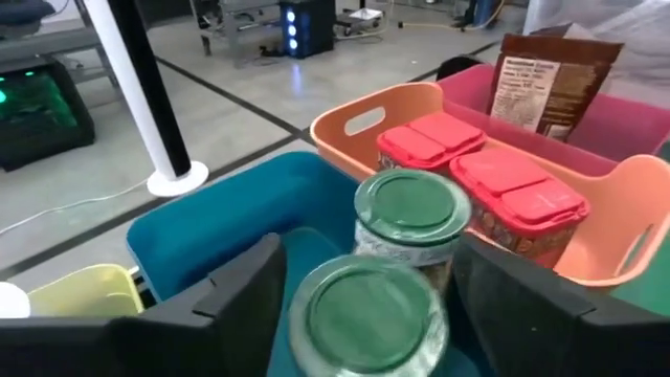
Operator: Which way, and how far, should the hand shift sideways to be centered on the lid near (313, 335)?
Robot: Left: 1.7 centimeters.
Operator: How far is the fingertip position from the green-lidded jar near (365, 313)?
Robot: About 1.9 centimeters.
